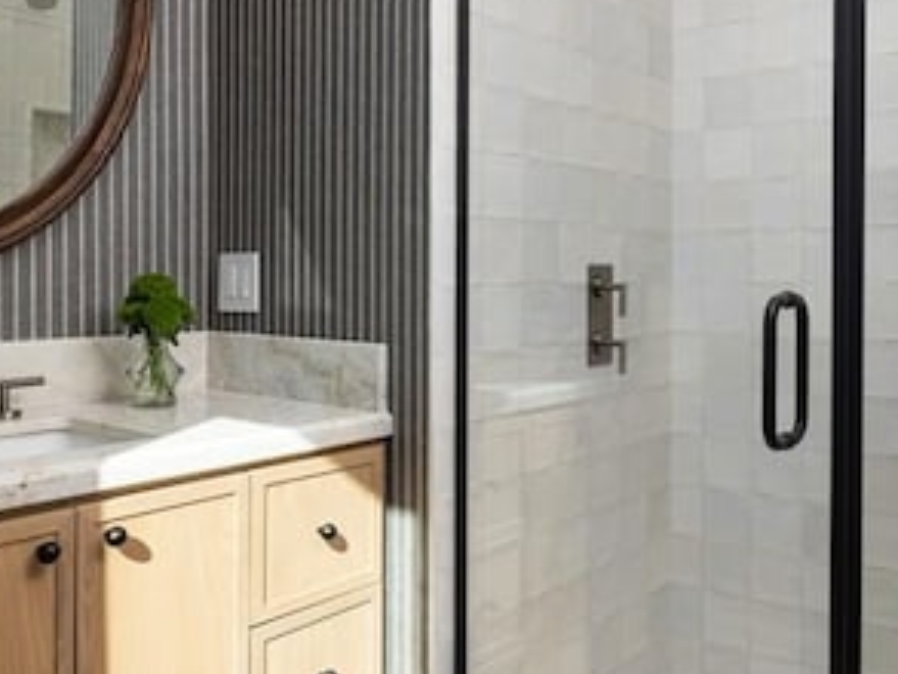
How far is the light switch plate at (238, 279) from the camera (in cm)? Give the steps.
Edges: (238, 251), (238, 315)
True size ≈ 13.5 cm
Size in the image = 315 - 251 = 64 px
Focal length ≈ 970 px
Depth = focal length * true size / size in the image = 970 * 13.5 / 64 = 204.6 cm
